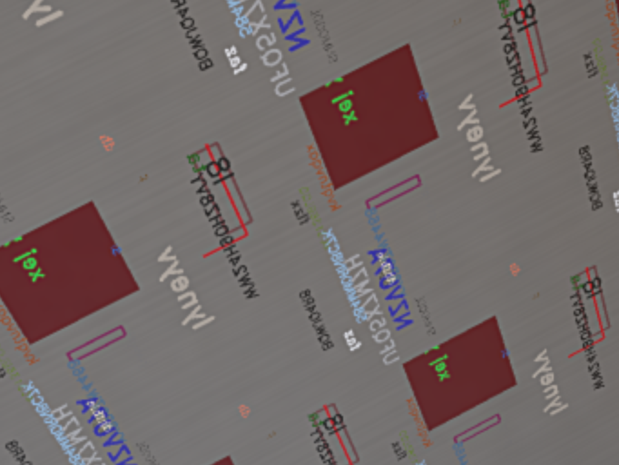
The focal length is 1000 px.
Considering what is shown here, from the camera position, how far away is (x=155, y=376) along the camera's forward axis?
0.300 meters

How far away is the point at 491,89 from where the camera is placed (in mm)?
302

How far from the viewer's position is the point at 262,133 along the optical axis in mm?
283

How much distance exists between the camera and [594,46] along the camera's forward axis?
30.8cm

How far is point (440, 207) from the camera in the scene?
311mm

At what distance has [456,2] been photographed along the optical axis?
0.288 meters

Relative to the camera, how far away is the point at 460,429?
0.348m
